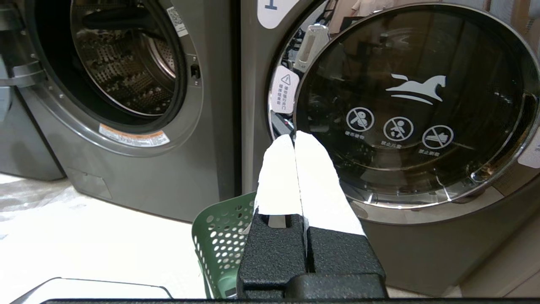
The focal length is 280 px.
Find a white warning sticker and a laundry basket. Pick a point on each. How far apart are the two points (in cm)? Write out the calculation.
White warning sticker: at (285, 78), depth ≈ 54.8 cm
Laundry basket: at (222, 222), depth ≈ 72.0 cm
Gap across the image ≈ 36.4 cm
Depth gap = 72.0 - 54.8 = 17.2 cm
Distance = √(gap across the image² + depth gap²) = √(36.4² + 17.2²) = 40.3 cm
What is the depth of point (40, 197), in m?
1.057
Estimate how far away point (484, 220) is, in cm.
62.1
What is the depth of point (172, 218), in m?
1.016
